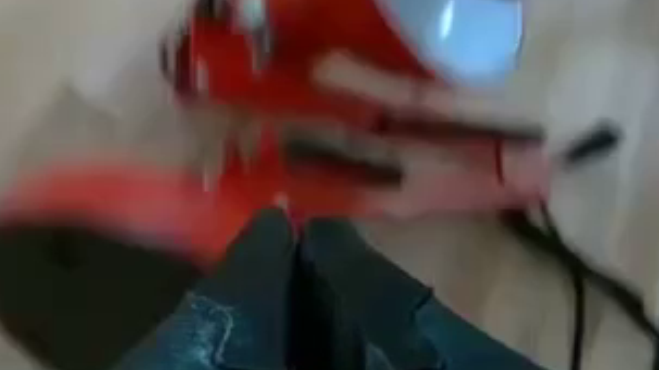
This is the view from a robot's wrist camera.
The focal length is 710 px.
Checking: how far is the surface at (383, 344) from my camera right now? 6.7 cm.
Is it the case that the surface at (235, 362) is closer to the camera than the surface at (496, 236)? Yes.
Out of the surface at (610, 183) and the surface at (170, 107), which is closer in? The surface at (170, 107).
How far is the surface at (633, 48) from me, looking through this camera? 59.6 cm.
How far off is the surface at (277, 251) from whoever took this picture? 8.8 cm.
